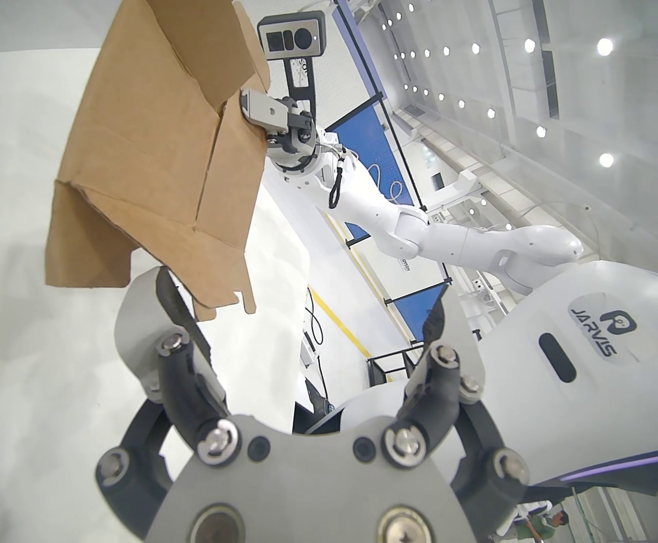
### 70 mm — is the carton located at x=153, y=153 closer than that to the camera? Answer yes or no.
no

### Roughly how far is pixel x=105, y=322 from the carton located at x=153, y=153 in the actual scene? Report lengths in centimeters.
Around 20.1 cm.

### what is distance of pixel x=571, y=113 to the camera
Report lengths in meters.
About 2.988 m.

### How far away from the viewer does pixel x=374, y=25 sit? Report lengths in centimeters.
The camera is 468.2 cm from pixel x=374, y=25.

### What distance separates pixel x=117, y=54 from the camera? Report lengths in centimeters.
That's 8.3 cm.

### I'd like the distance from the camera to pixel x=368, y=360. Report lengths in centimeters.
253.9 cm.

